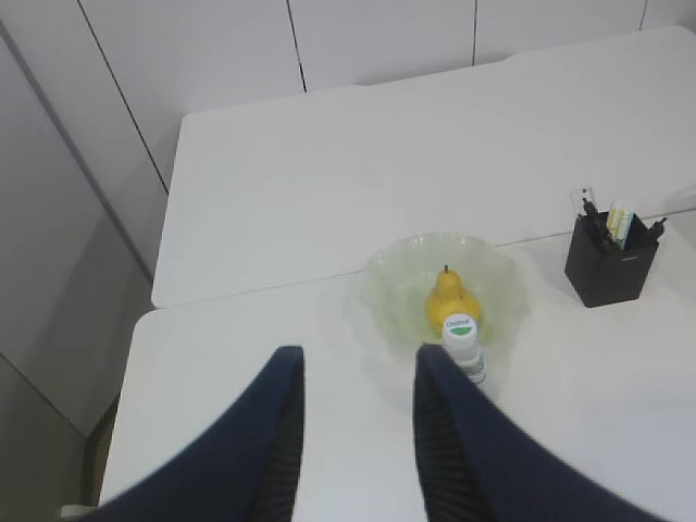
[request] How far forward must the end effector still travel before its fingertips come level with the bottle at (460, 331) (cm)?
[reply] 34.5 cm
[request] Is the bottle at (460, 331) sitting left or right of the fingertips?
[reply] Right
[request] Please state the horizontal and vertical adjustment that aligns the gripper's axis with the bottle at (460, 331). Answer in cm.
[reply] 10.3 cm right and 18.7 cm down
